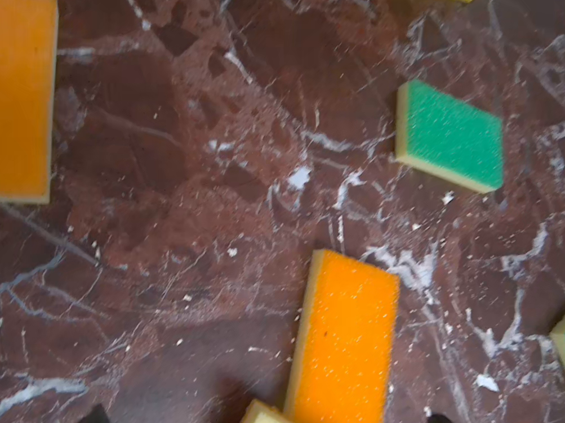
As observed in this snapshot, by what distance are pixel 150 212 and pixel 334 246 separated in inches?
5.58

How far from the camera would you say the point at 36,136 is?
0.203 m

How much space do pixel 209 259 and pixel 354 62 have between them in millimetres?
211

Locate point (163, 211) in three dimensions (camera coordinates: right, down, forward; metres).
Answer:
(-0.079, 0.000, 0.245)

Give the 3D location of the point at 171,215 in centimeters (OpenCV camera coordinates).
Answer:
(-7.4, 0.3, 24.7)

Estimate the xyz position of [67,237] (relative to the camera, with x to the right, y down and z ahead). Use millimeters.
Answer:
(-127, 15, 217)

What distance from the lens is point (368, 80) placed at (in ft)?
1.138

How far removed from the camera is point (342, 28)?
0.344 meters

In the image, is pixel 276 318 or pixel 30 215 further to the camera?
pixel 276 318

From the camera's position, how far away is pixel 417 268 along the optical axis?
0.333 m

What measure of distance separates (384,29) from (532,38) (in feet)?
0.778

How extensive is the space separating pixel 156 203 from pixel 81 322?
0.080m

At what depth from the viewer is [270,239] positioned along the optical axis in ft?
0.905

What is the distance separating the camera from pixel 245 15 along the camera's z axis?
0.986 feet

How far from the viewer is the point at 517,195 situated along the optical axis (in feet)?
1.353

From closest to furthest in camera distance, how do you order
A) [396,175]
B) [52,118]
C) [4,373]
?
[4,373] < [52,118] < [396,175]

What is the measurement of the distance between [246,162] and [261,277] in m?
0.079

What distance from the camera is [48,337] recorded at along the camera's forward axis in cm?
20.4

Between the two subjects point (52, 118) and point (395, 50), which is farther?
point (395, 50)

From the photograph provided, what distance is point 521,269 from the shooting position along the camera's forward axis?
0.394 metres

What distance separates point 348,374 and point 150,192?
178mm

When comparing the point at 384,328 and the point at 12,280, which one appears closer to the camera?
the point at 12,280

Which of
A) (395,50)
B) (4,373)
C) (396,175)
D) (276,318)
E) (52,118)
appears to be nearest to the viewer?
(4,373)
